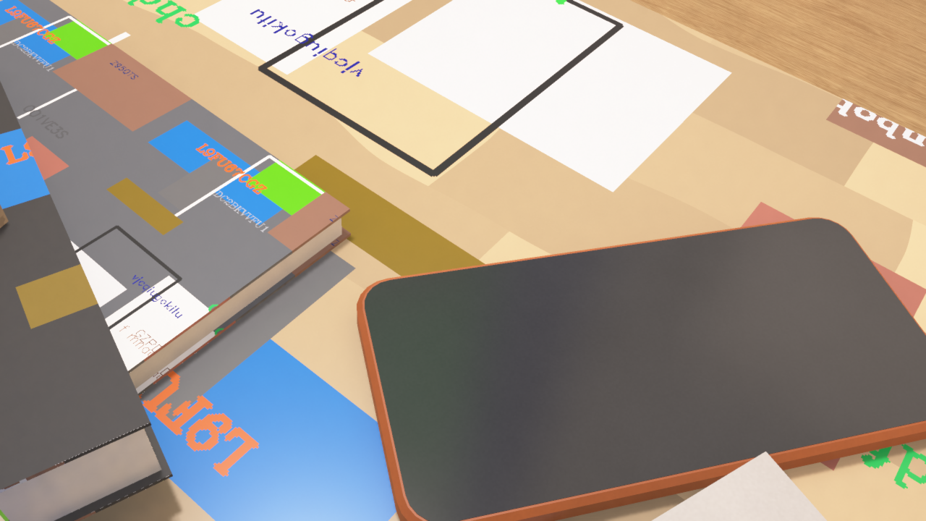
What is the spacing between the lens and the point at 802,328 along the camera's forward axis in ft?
0.702

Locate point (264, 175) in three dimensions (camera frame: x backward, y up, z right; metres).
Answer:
(-0.231, 0.024, -0.056)

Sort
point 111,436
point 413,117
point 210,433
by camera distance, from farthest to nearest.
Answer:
point 413,117 → point 210,433 → point 111,436

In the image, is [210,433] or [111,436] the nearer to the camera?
[111,436]

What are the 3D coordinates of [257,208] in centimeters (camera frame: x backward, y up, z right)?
(-22.2, 1.4, -5.6)

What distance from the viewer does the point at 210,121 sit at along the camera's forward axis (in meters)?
0.244

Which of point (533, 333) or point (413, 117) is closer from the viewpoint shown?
point (533, 333)

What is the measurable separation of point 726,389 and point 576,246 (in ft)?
0.200

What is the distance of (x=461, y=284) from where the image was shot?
0.215m

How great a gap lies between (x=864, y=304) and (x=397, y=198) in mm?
134

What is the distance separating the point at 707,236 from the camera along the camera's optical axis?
0.765 ft

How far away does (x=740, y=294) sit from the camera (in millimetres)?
220

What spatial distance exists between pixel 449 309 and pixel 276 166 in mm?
68

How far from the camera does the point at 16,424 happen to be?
0.497 feet

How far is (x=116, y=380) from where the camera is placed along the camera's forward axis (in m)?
0.159

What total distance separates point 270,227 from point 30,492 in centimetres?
8.9

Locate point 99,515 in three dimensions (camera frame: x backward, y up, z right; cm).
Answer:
(-17.6, -5.5, -7.8)

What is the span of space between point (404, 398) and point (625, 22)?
0.633 feet

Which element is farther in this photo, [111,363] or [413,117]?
[413,117]

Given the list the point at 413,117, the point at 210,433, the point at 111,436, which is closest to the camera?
the point at 111,436

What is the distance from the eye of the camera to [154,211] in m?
0.219

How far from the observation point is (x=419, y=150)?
0.851 ft

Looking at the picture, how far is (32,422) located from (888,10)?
171.7cm
